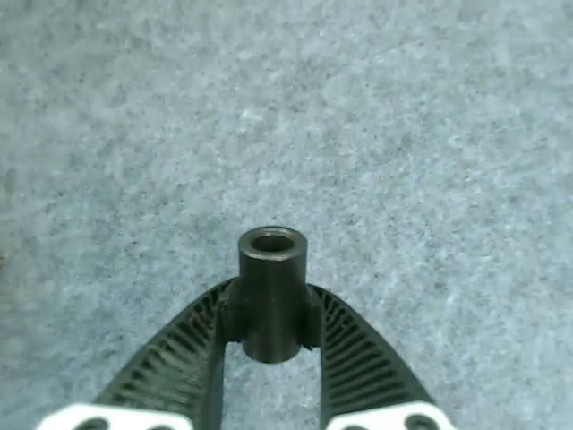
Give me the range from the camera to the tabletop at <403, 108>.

16.2cm

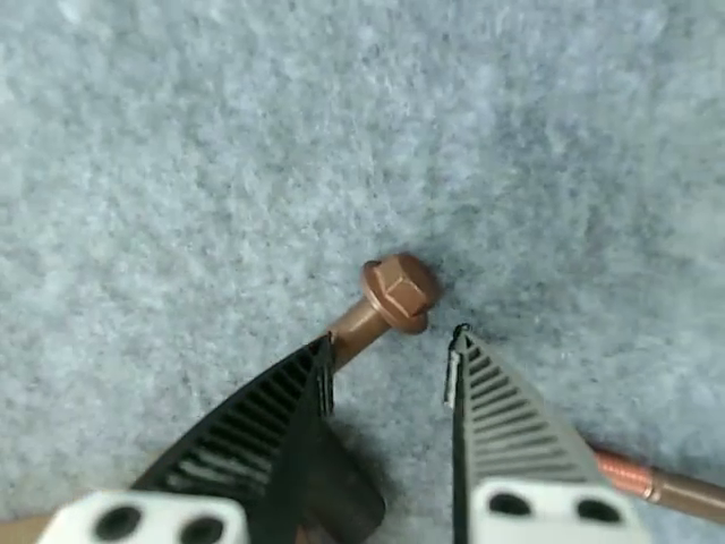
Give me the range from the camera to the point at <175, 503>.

7.4cm

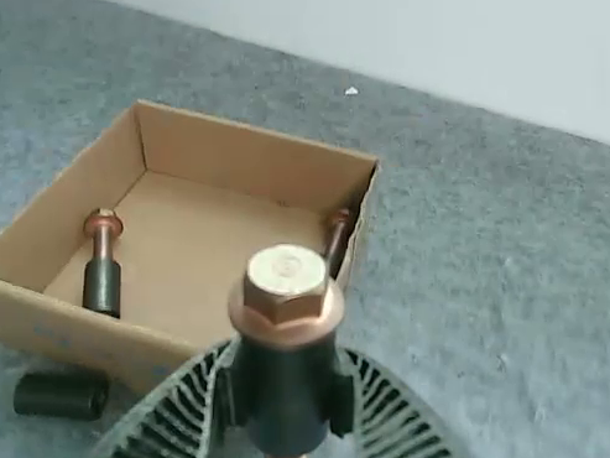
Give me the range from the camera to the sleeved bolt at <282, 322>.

10.3cm

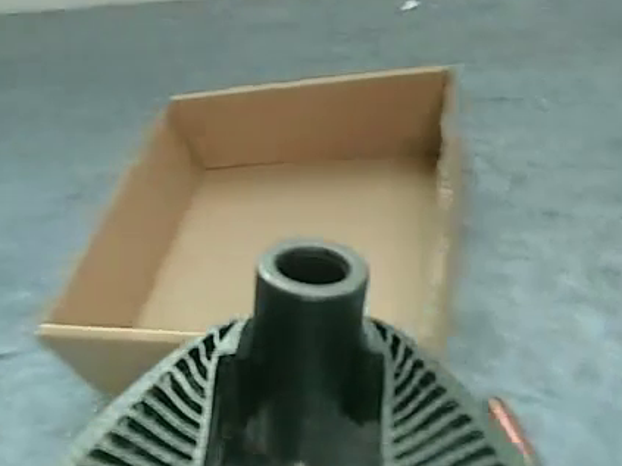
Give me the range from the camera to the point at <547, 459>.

22.7cm

